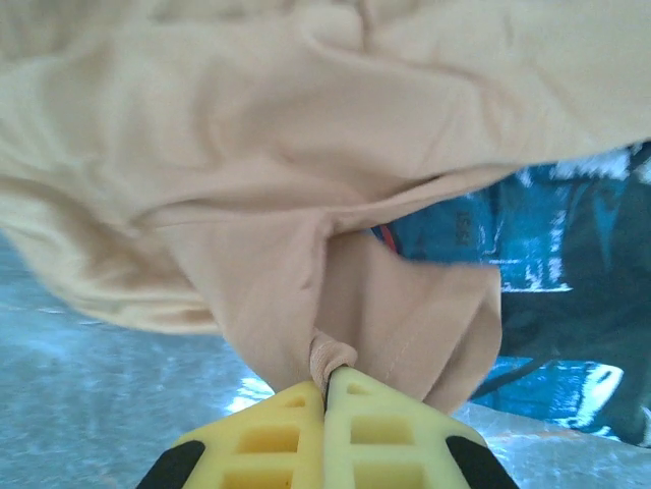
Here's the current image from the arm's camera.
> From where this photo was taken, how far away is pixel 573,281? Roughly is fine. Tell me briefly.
Pixel 573,281 is at a depth of 7 inches.
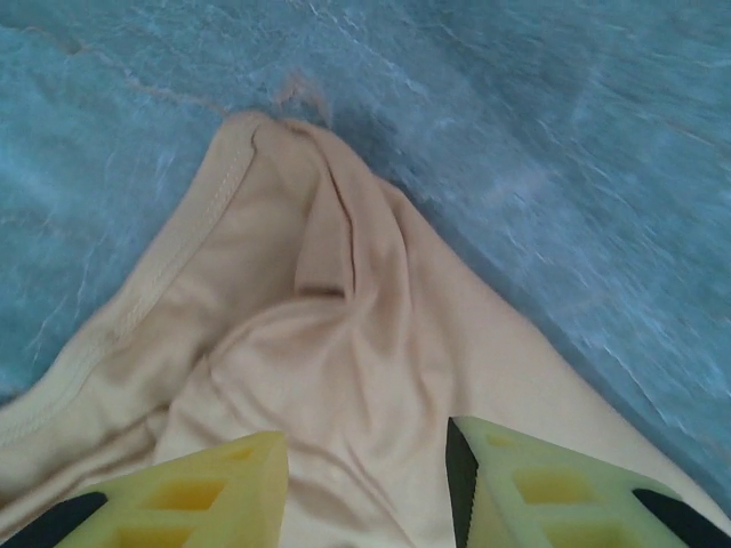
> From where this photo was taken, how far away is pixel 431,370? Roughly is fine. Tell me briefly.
Pixel 431,370 is at a depth of 6 inches.
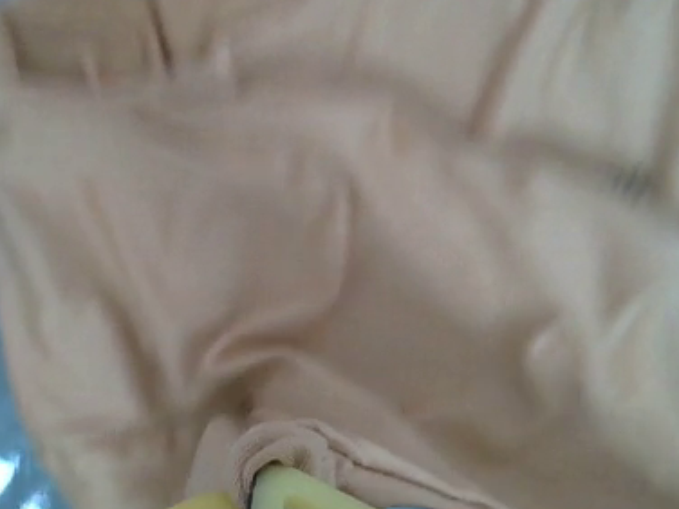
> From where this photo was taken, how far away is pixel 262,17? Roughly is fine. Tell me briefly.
Pixel 262,17 is at a depth of 9 inches.
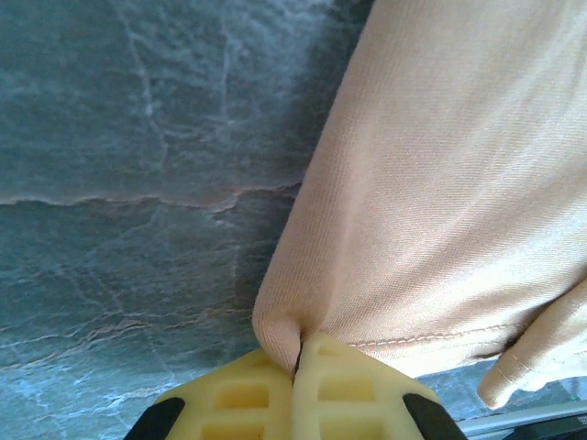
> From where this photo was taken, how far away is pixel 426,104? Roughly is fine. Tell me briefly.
Pixel 426,104 is at a depth of 2 inches.
